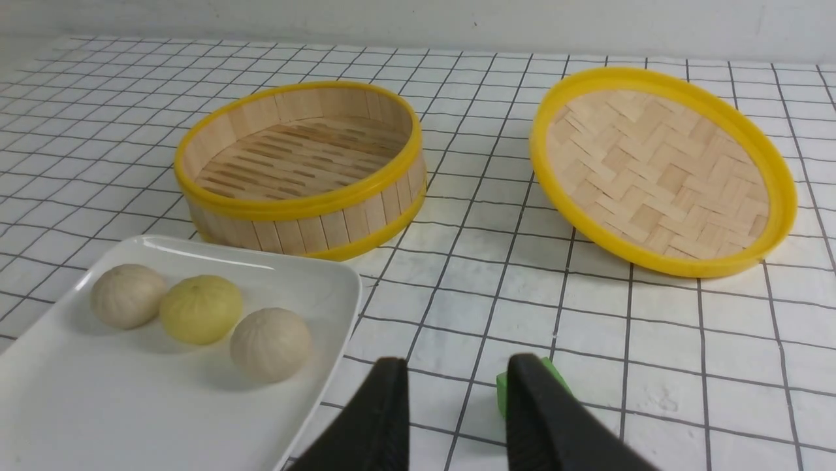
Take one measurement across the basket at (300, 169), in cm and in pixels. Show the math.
Actual size ≈ 21.7 cm
Edge pixels: (174, 171), (425, 171)
Size in the image = 425 - 174 = 251 px
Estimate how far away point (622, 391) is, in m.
0.38
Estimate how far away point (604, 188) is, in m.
0.49
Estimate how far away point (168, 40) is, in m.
0.98
